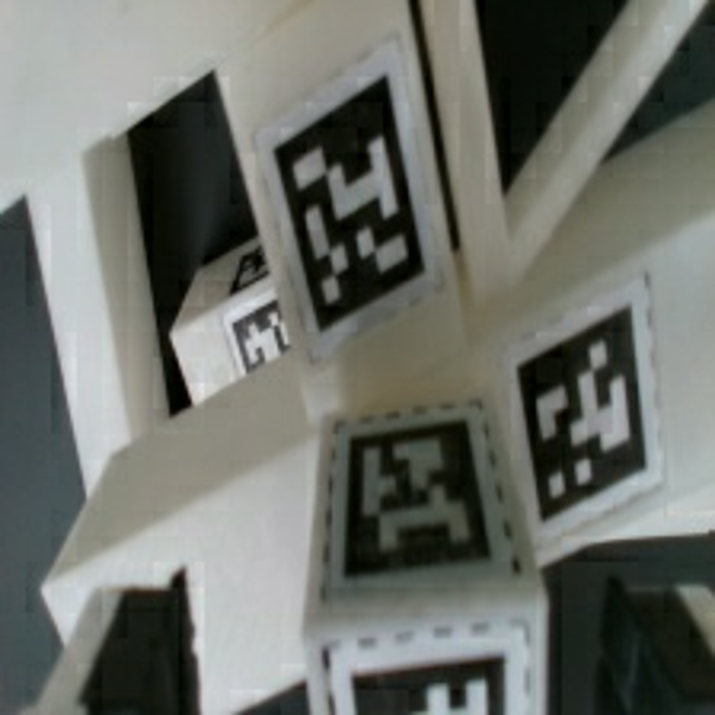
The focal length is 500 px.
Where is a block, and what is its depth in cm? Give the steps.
Location: (429, 595)
Endpoints: (314, 558), (528, 558)
Apparent size = 528 - 314 = 214 px
Real size ~ 2.8 cm
Depth = focal length * real size / apparent size = 500 * 2.8 / 214 = 6.5 cm
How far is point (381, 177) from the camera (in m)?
0.08
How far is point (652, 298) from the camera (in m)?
0.09
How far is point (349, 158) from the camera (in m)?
0.08
